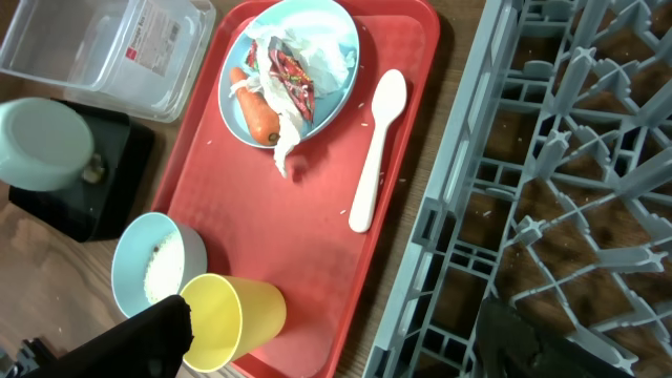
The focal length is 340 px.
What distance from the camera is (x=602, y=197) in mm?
242

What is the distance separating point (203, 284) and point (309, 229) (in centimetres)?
11.3

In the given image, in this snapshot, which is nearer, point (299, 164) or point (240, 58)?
point (299, 164)

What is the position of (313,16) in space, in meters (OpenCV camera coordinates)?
(-0.022, -0.199, 0.392)

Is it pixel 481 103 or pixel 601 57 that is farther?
pixel 601 57

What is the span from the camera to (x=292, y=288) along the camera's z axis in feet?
1.126

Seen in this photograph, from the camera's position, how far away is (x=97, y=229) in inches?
17.40

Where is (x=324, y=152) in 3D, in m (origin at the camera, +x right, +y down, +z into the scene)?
(-0.008, -0.037, 0.360)

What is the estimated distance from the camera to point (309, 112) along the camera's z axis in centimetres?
34.9

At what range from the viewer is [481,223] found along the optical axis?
0.919 ft

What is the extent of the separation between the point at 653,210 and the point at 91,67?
0.773 m

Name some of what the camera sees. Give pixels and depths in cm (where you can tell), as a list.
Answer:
- black tray (105, 194)
- green bowl (42, 142): 39.8 cm

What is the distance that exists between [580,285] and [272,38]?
0.354 metres

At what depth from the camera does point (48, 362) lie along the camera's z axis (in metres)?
0.477

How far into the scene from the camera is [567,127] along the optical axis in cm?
26.3

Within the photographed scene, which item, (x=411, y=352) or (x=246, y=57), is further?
(x=246, y=57)

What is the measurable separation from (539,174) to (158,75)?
1.491ft

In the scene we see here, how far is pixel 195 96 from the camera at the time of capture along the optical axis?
44.9 centimetres
